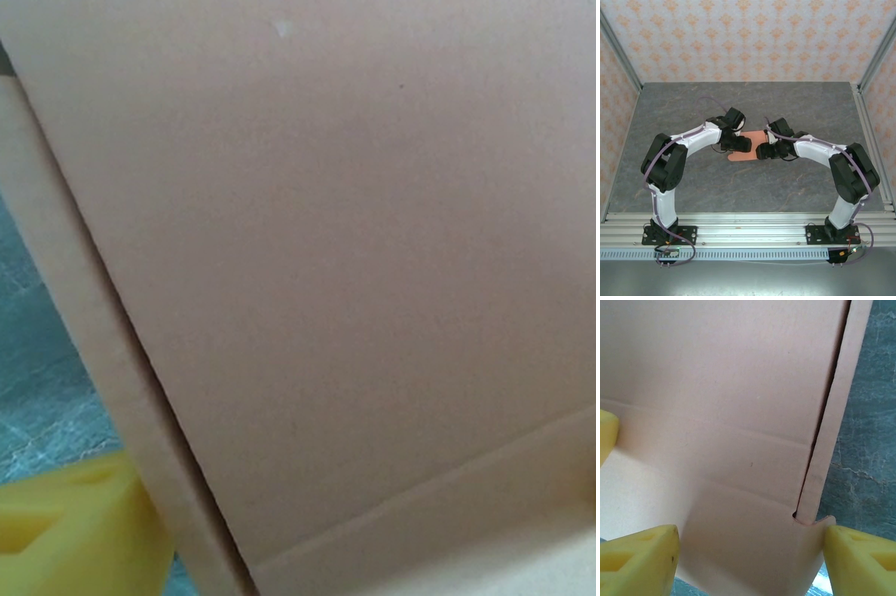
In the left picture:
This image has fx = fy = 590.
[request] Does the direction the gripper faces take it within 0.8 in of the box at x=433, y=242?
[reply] no
